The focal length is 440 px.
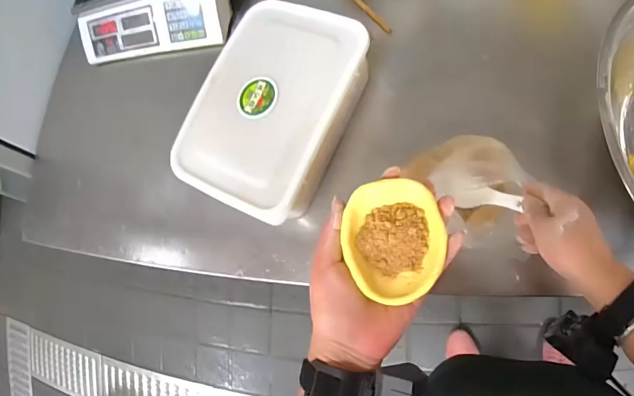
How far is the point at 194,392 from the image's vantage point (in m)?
1.447

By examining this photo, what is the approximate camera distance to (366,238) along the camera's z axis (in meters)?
0.334

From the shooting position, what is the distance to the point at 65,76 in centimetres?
83.1

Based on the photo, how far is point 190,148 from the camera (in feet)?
1.822

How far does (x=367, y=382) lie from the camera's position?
0.305m

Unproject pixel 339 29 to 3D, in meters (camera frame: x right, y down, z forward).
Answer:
(0.020, -0.209, 0.525)

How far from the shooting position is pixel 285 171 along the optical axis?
0.509 metres

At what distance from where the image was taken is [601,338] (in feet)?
0.956

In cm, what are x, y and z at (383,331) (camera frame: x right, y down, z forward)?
(4.7, 10.1, 32.0)

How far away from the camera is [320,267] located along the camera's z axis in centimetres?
32.5

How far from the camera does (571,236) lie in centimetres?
32.8

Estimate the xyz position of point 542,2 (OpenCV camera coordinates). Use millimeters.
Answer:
(386, -360, 663)
